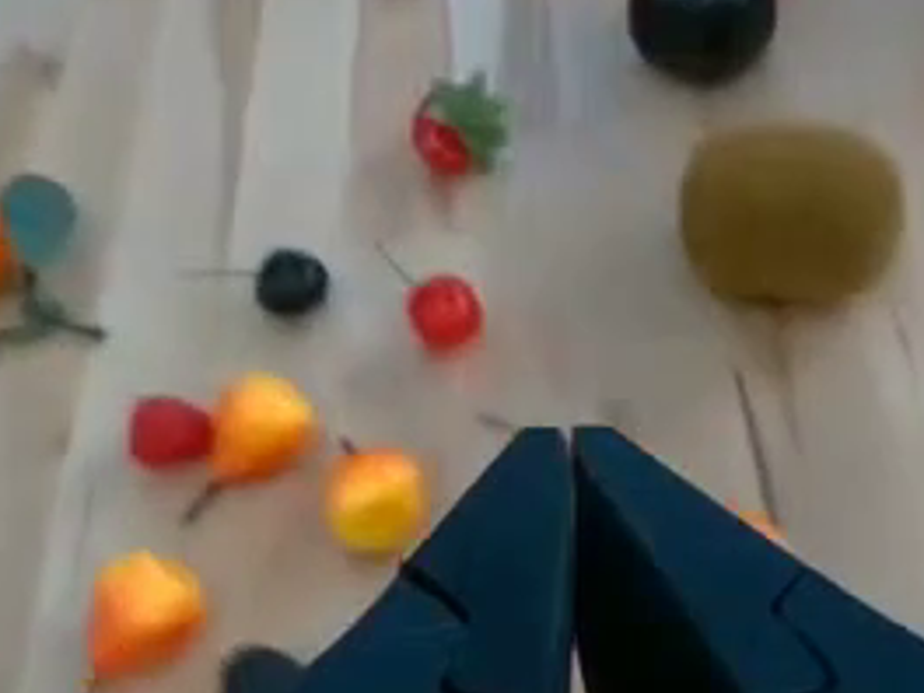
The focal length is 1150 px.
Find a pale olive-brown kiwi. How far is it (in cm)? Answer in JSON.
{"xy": [792, 208], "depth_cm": 35.4}
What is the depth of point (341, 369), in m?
0.39
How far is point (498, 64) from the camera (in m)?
0.48
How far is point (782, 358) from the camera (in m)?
0.37
